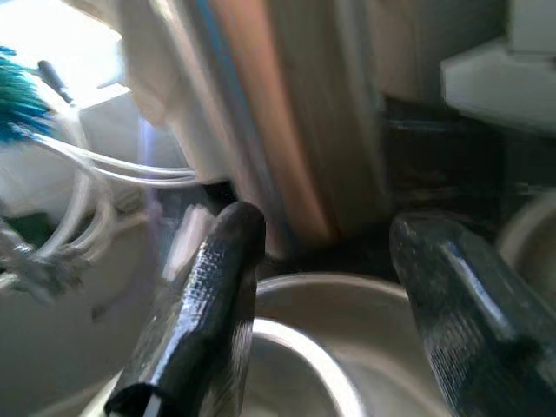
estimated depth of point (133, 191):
447 mm
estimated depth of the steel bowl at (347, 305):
176 mm
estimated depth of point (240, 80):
190 mm
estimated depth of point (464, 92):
423 mm
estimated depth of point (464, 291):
62 mm
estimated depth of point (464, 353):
62 mm
